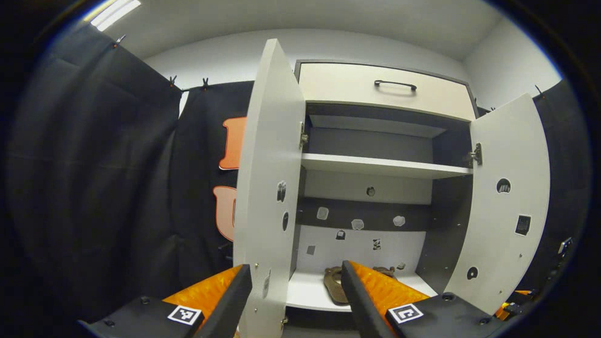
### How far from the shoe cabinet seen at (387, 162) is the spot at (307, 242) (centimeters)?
around 47.9 centimeters

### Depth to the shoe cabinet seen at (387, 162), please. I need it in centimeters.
around 45.8 centimeters

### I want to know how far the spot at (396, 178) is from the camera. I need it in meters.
around 0.701 meters

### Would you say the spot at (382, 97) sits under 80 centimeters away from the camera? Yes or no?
yes

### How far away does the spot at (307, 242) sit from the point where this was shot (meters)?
around 0.723 meters

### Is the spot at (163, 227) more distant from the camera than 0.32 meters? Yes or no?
yes

